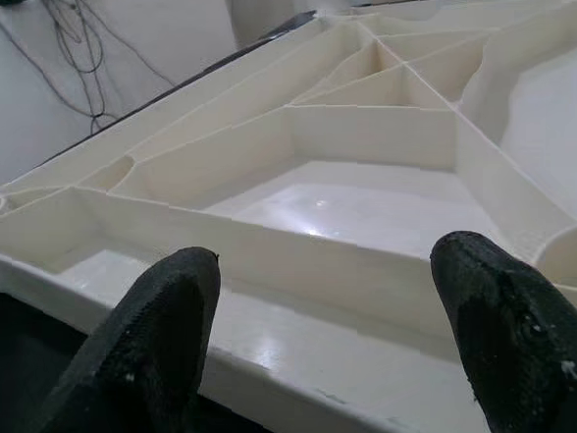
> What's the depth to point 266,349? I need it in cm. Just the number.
13.3
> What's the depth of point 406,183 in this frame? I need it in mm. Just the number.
201
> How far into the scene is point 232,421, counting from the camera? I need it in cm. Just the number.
12.1
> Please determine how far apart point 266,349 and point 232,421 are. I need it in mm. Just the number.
24
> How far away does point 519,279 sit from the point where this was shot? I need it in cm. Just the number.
6.9
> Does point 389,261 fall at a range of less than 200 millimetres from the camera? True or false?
true
